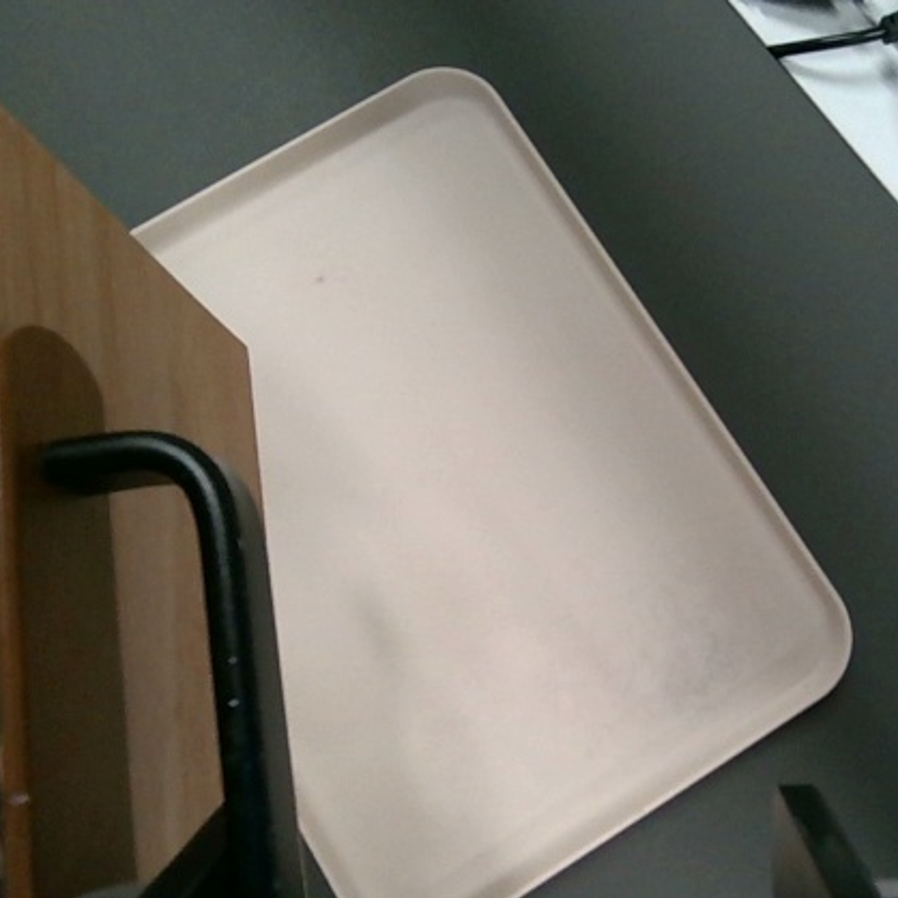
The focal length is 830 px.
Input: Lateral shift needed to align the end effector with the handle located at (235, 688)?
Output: Left 40 mm.
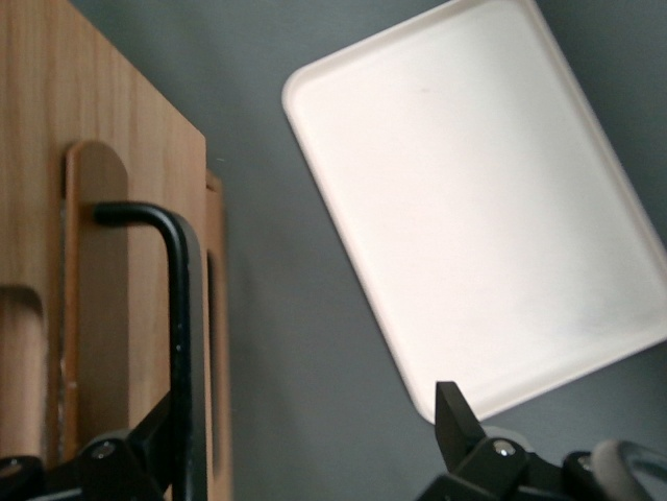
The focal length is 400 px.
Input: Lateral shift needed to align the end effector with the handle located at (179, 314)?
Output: Left 39 mm.
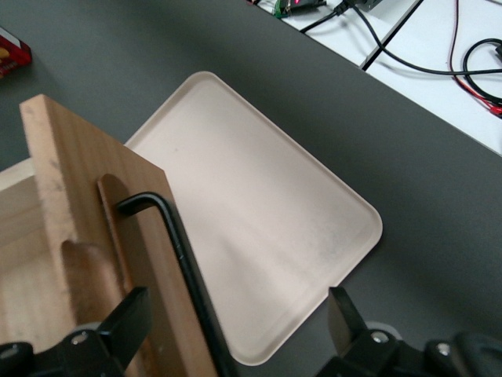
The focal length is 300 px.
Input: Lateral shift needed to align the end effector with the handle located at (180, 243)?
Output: Left 33 mm.
